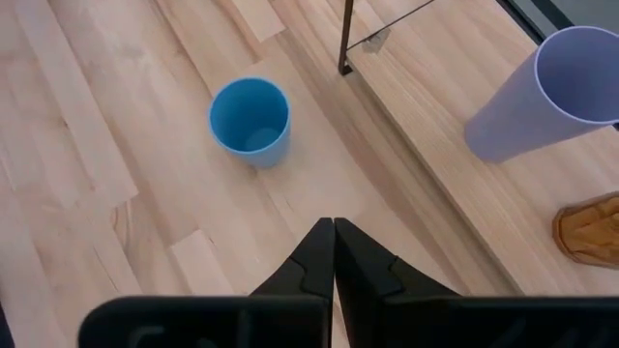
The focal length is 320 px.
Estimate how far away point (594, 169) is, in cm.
33.5
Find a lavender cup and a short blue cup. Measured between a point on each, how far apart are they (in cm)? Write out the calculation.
Lavender cup: pixel (542, 92), depth ≈ 21.8 cm
Short blue cup: pixel (250, 121), depth ≈ 37.7 cm
Difference in the image plane ≈ 23.2 cm
Depth difference = 37.7 - 21.8 = 15.9 cm
Straight-line distance = √(difference in the image plane² + depth difference²) = √(23.2² + 15.9²) = 28.1 cm
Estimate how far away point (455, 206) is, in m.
0.34
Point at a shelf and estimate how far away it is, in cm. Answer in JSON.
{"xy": [426, 115], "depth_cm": 35.5}
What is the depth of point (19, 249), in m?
0.38
